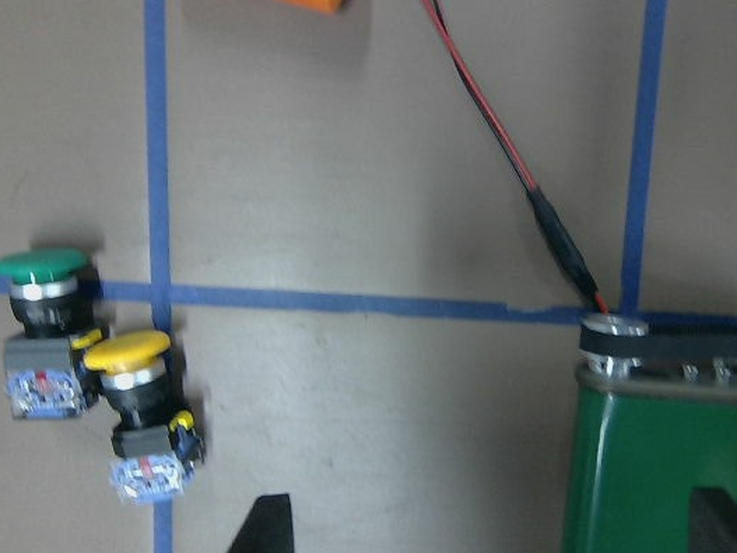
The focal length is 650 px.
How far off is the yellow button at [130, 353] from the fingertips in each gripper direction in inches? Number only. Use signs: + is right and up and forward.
[-6.1, 0.1, 5.7]
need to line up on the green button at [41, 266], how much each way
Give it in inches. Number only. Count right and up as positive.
[-7.7, 1.7]
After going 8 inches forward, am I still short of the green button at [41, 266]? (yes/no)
No
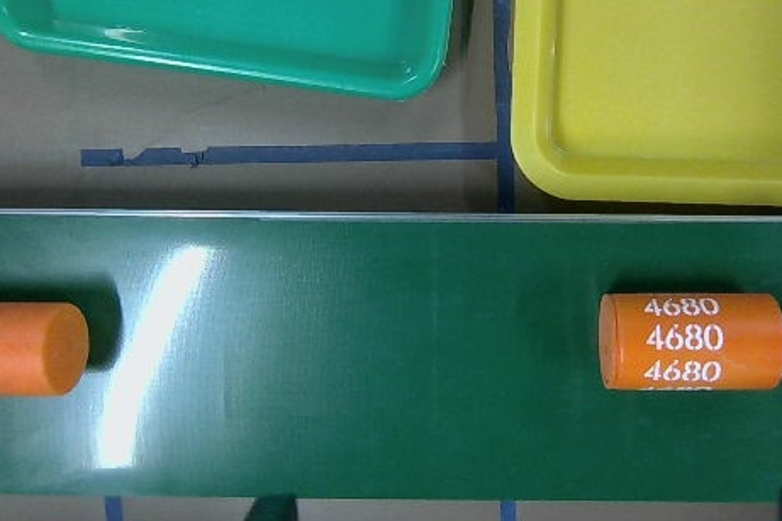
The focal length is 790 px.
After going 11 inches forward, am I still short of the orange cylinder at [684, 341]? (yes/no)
No
